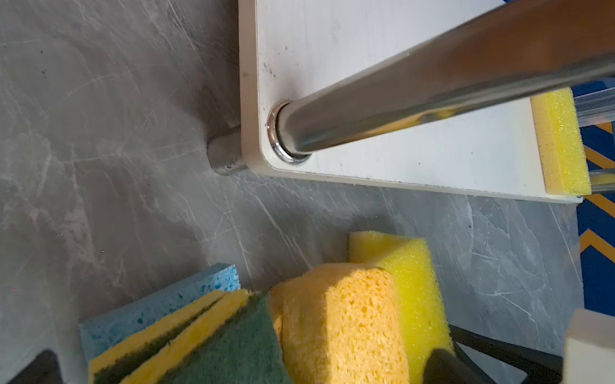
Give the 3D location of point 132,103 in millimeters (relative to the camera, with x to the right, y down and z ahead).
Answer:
(-98, -46, 193)

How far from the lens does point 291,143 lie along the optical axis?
179 millimetres

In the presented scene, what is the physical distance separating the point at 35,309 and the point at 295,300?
0.124 meters

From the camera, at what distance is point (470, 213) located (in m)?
0.466

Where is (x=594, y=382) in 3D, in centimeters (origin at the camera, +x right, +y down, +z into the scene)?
(13.1, 8.2, 20.9)

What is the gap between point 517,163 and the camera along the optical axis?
0.395 m

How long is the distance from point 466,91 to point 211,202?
0.496 ft

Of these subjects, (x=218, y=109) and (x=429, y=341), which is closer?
(x=218, y=109)

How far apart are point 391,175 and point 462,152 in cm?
10.1

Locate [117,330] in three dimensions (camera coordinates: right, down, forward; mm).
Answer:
(-81, 55, 153)

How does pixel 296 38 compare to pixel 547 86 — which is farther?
pixel 296 38

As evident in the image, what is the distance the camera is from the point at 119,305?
0.594ft

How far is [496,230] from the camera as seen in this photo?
20.01 inches

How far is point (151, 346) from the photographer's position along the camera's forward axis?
0.142m

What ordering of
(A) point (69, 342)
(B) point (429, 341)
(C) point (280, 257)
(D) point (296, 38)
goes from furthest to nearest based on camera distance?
(B) point (429, 341)
(C) point (280, 257)
(D) point (296, 38)
(A) point (69, 342)

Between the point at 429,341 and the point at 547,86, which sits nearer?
the point at 547,86

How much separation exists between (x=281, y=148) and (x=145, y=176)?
7.9 cm

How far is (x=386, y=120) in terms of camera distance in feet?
0.476

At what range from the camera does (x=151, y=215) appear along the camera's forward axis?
19.6 cm

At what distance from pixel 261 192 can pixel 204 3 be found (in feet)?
0.407

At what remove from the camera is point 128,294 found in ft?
0.606

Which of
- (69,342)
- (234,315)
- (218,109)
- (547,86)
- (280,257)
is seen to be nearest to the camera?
(547,86)

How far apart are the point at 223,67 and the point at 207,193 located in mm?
81
